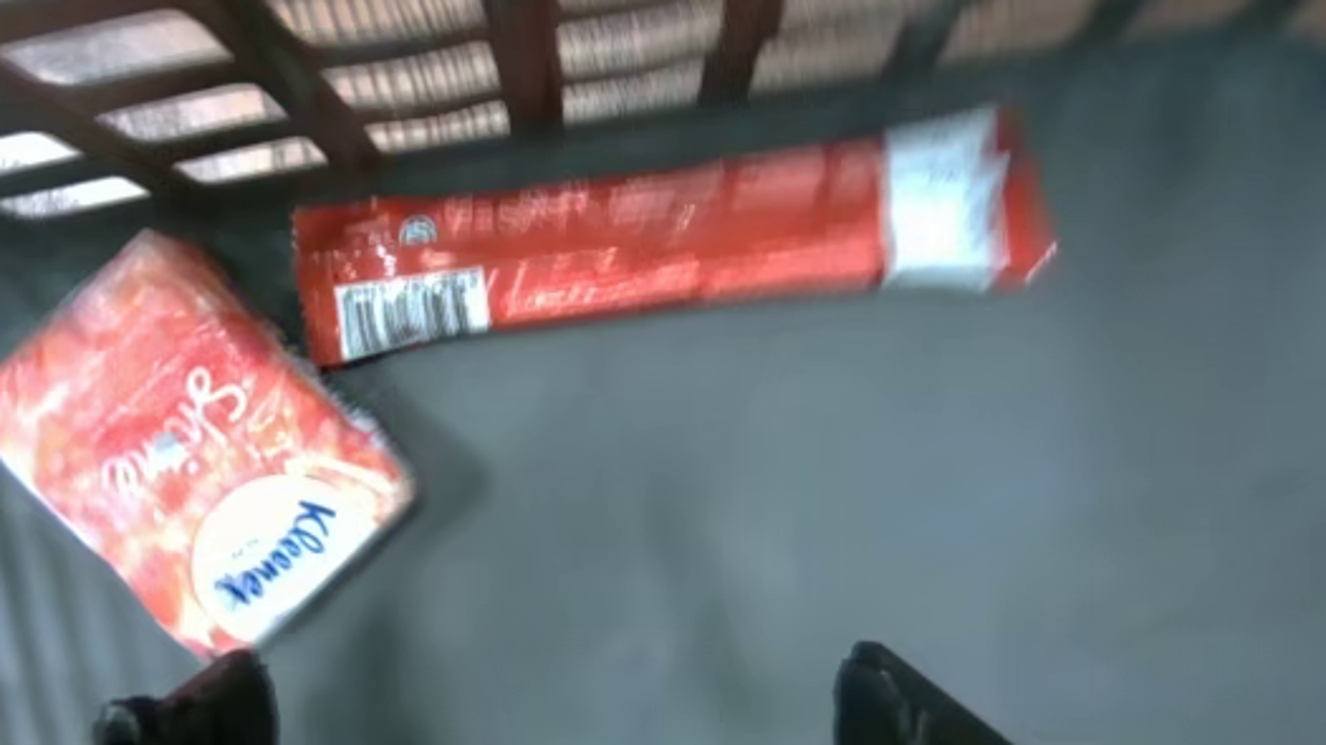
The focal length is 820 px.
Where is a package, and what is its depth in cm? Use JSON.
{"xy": [150, 412], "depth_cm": 15.6}
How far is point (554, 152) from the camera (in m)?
0.165
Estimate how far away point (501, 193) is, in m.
0.167
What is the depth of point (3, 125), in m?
0.120
